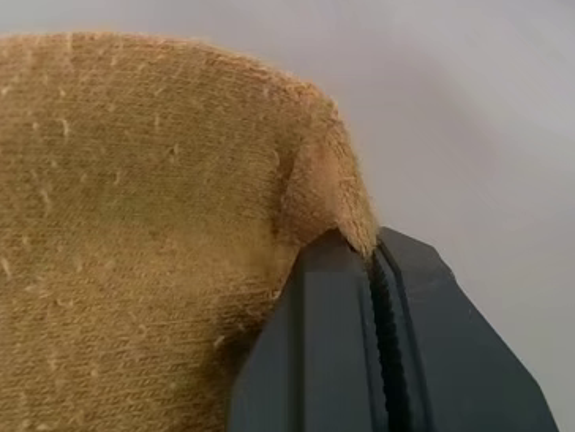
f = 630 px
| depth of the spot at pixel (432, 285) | 7 centimetres |
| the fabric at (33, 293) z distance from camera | 8 centimetres |
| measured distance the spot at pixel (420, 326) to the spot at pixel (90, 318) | 4 centimetres |
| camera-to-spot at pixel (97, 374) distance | 8 centimetres |
